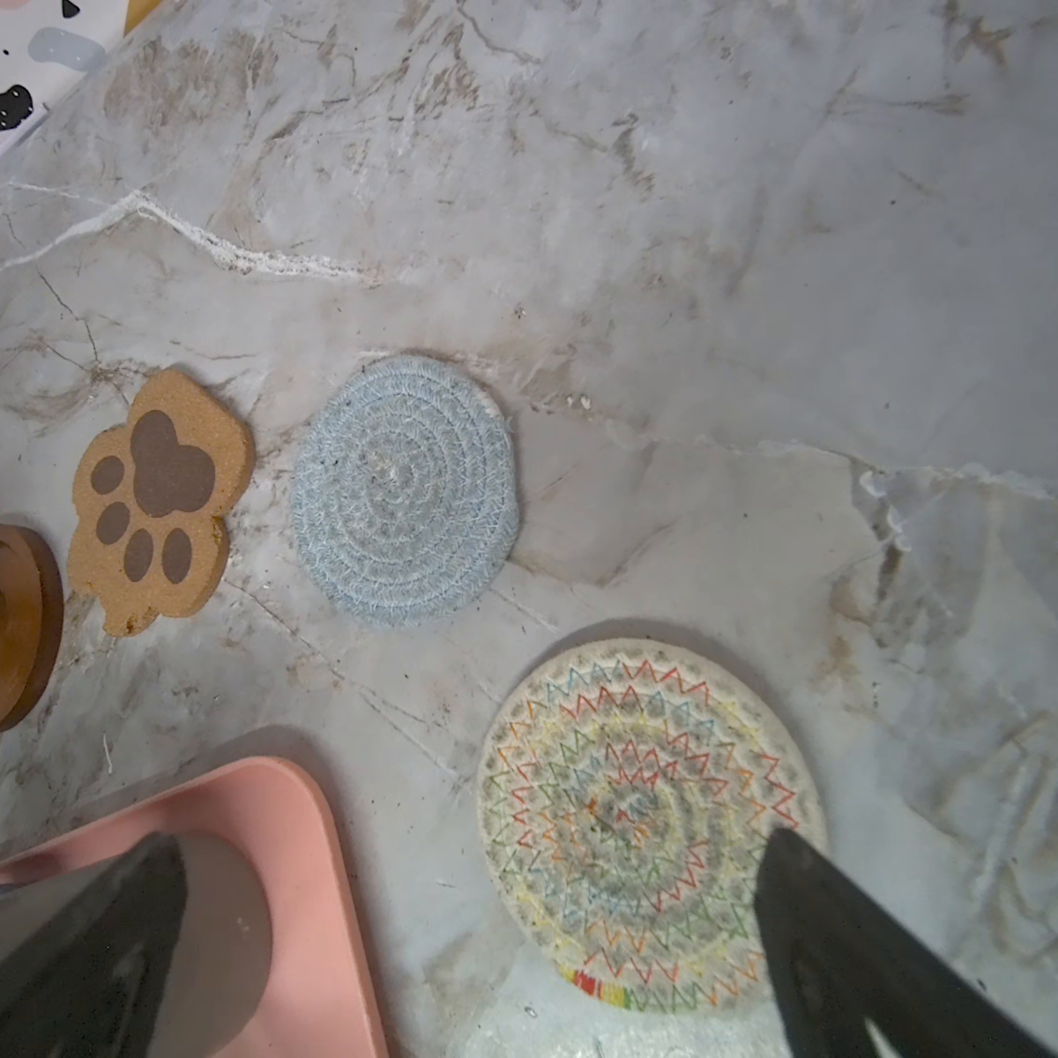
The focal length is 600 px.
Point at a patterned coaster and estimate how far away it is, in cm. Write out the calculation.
Pixel: (635, 817)
Endpoints: (579, 990), (707, 658)
Span in the image = √((707 − 579)² + (990 − 658)²) = 356 px
Actual span ≈ 10.7 cm
Depth = focal length × actual span ÷ span in the image = 600 × 10.7 ÷ 356 = 18.0 cm
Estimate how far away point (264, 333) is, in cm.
29.1
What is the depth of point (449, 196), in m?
0.260
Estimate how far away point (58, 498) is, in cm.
33.5
